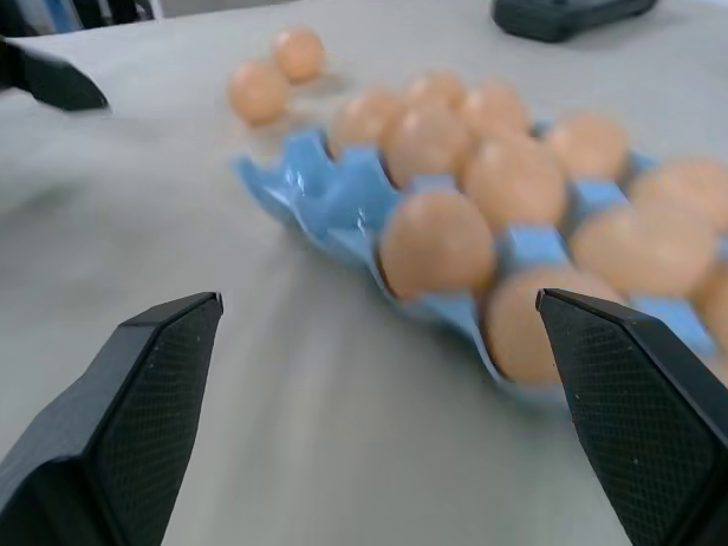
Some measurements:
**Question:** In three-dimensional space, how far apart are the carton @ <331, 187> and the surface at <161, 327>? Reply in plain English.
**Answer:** I get 6.4 in.

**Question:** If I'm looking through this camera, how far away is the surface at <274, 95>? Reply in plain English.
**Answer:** 12.7 in, roughly.

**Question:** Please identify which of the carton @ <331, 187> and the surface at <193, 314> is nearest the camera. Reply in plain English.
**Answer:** That would be the surface at <193, 314>.

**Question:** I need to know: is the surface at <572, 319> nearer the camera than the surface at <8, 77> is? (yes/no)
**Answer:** yes

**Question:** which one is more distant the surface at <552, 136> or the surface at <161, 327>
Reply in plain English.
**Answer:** My answer is the surface at <552, 136>.

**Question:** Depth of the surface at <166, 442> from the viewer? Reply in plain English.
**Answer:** The camera is 2.8 in from the surface at <166, 442>.

